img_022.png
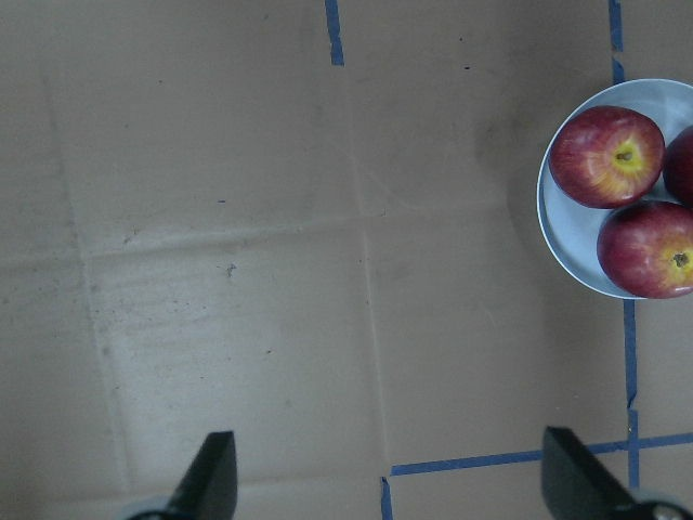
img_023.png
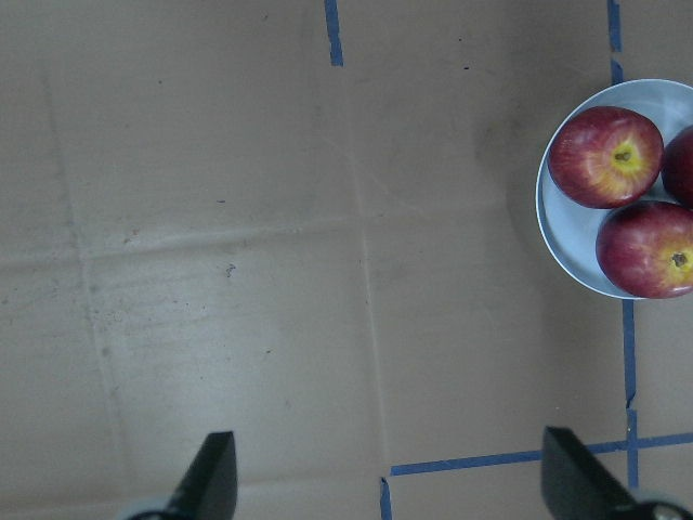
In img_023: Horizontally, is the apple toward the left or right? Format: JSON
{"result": "right"}
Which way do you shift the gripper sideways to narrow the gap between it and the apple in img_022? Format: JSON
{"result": "right"}
